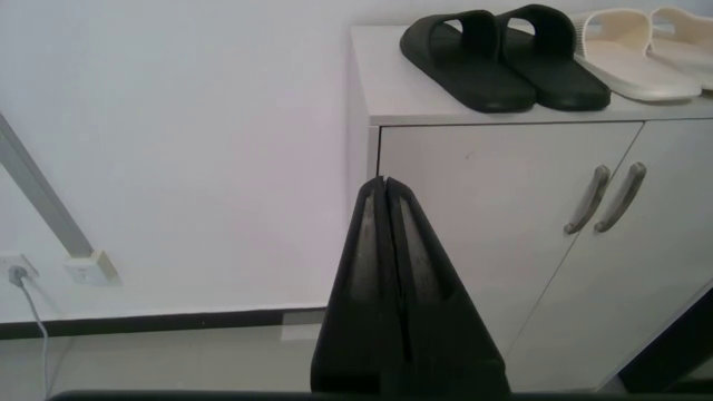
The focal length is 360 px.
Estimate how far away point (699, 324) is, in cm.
71.8
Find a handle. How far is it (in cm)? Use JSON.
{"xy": [637, 170], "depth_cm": 40.4}
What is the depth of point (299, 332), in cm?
104.7
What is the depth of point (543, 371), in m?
0.781
